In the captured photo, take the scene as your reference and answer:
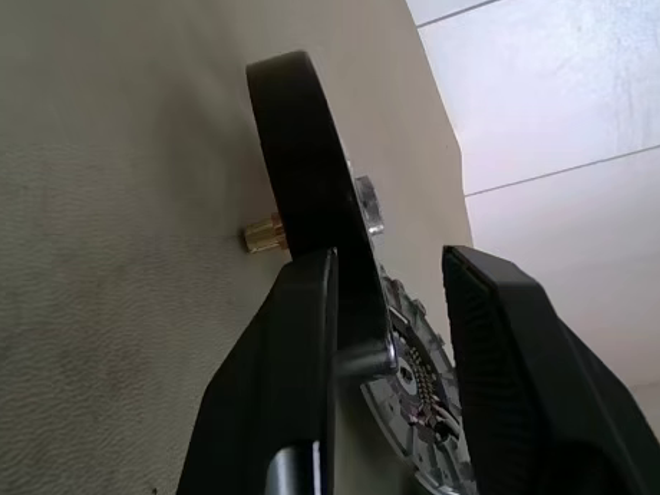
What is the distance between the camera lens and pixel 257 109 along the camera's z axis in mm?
123

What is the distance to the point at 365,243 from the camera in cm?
11.3

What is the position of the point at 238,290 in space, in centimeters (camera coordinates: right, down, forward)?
(-2.1, 1.0, 12.9)

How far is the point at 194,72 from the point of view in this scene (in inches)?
5.35

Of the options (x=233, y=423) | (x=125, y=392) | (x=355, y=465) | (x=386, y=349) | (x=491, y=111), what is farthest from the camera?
(x=491, y=111)

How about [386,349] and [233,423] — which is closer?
[233,423]

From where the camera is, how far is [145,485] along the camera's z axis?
0.090 m

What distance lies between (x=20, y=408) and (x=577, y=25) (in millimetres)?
734

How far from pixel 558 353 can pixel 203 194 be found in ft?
0.275

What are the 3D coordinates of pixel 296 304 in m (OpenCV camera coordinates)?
(-0.005, 0.008, 0.083)

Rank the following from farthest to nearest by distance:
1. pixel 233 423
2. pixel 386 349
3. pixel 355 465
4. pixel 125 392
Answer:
pixel 355 465 → pixel 386 349 → pixel 125 392 → pixel 233 423

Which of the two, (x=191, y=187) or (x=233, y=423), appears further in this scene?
(x=191, y=187)

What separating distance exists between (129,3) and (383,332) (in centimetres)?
8.7

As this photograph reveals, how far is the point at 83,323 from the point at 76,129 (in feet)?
0.106

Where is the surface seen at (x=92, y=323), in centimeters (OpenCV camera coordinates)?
(-3.6, 1.2, 8.7)

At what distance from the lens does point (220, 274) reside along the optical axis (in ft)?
0.404

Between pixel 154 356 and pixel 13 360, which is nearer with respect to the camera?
pixel 13 360

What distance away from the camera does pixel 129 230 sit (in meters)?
0.099

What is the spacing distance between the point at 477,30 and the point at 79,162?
66.6 centimetres

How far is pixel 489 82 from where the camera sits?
737 millimetres

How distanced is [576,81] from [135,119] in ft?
2.447

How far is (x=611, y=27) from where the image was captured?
0.659 m

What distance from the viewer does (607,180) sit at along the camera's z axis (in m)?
0.902
